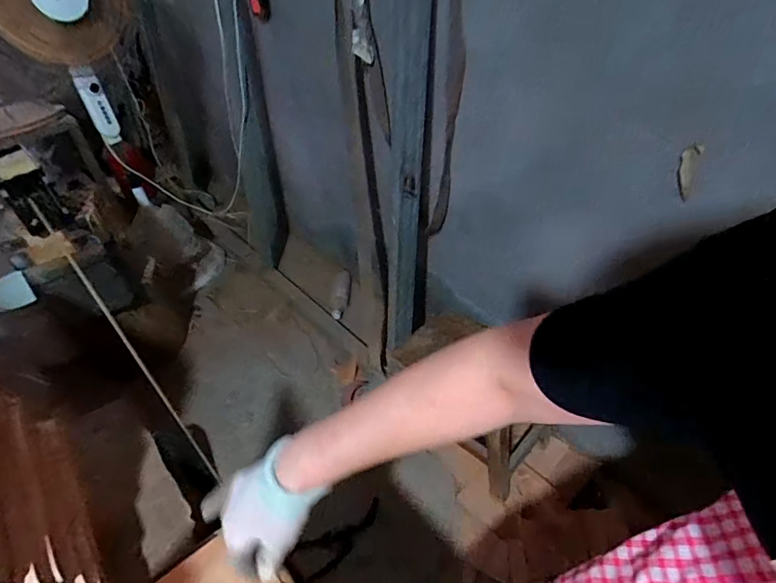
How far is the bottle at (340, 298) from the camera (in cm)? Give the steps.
Edge pixels: (344, 270), (336, 320)
True size ≈ 17.6 cm
Size in pixels = √((344 − 336)² + (320 − 270)²) = 51 px
Focal length ≈ 470 px
Distance from the camera = focal length × true size / size in pixels = 470 × 17.6 / 51 = 162.2 cm
